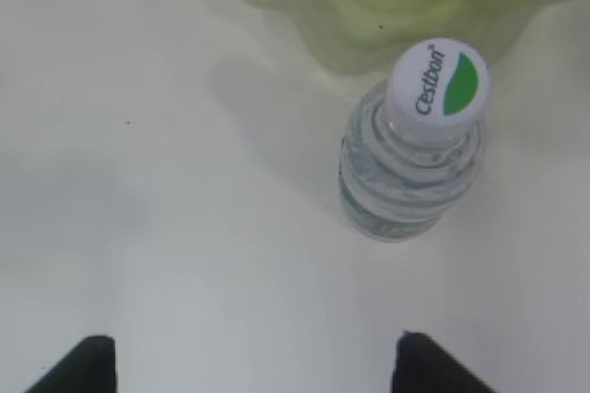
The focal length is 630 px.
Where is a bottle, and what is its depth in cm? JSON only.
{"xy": [414, 145], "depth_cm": 21.9}
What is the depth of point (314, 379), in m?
0.365
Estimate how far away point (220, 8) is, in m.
0.414
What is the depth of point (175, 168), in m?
0.400
